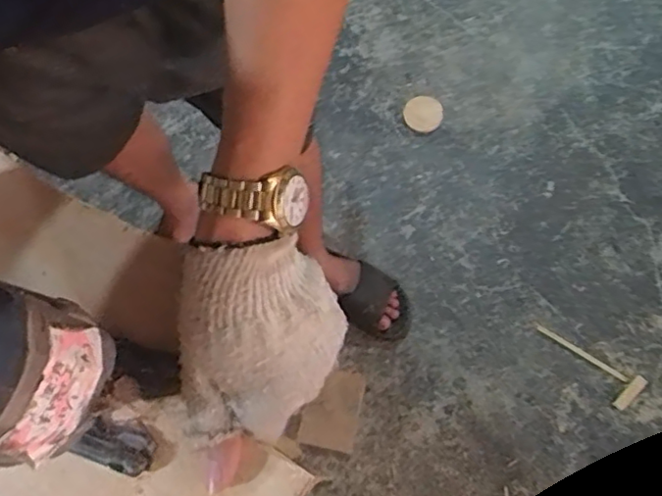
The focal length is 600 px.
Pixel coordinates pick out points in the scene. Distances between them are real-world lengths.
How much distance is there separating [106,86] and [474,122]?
0.848 meters

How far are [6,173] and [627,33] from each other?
1.254m

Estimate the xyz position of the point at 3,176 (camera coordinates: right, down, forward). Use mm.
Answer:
(-221, -48, 422)

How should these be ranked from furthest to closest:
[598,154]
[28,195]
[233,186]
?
[598,154] → [28,195] → [233,186]

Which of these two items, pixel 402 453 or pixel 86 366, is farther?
pixel 402 453

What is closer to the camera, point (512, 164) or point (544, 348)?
point (544, 348)

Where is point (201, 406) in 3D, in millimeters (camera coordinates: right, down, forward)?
(-71, 88, 339)

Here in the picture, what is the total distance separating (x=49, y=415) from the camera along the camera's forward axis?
26.8cm

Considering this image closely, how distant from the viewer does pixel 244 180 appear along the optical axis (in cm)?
31.9

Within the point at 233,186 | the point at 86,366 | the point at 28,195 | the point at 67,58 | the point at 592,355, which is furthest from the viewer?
the point at 592,355

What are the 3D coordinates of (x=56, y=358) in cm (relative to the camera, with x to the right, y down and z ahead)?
(-11.5, 4.6, 26.0)

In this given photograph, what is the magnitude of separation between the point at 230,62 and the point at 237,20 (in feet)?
0.073

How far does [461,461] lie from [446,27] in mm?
900

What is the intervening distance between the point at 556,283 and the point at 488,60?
0.501 m

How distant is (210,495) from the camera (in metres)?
0.346

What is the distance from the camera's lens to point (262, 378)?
330mm

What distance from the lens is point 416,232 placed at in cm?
118.6

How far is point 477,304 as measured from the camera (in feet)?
3.745

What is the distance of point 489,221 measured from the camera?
1.177 metres

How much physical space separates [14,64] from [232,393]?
355 millimetres

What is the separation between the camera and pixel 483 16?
1299 mm

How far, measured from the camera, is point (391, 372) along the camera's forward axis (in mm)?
1130

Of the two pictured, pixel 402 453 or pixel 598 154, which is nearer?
pixel 402 453
